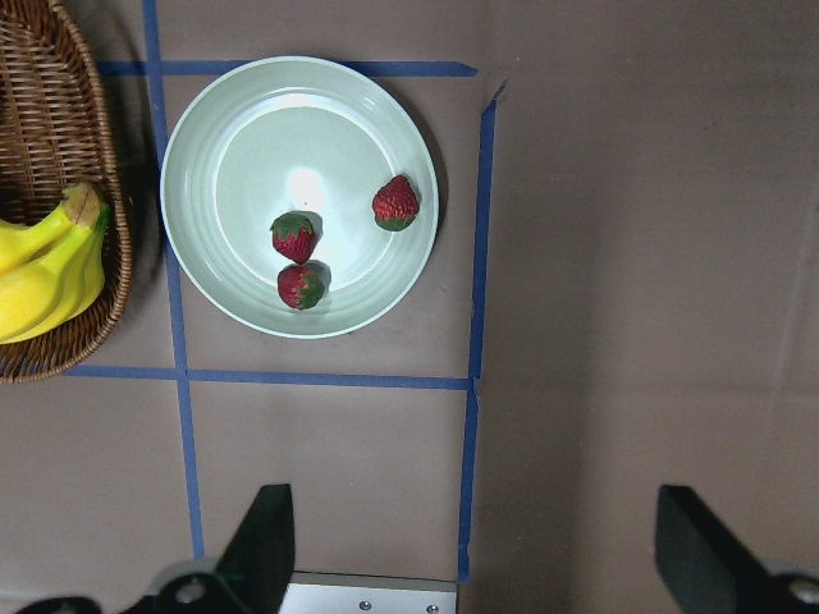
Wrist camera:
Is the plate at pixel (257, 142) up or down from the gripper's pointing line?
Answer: Move the gripper up.
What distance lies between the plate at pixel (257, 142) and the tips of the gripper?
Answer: Estimated at 34.8 centimetres.
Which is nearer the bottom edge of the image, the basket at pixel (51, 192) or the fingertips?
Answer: The fingertips are nearer the bottom of the image than the basket at pixel (51, 192).
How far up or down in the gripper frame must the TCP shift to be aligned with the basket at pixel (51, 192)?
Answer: Offset is 11.2 centimetres up.
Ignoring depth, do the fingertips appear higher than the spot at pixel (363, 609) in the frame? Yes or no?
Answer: Yes.
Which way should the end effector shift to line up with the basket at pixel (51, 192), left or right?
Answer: Looks like left.
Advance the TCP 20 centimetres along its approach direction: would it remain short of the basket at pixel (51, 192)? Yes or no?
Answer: Yes
